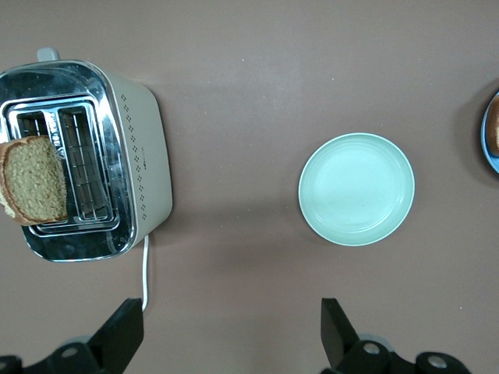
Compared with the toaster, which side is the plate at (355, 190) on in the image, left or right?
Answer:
Right.
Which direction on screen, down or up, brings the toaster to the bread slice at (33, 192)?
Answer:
Down.
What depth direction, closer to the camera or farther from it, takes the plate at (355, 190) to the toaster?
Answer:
Closer.
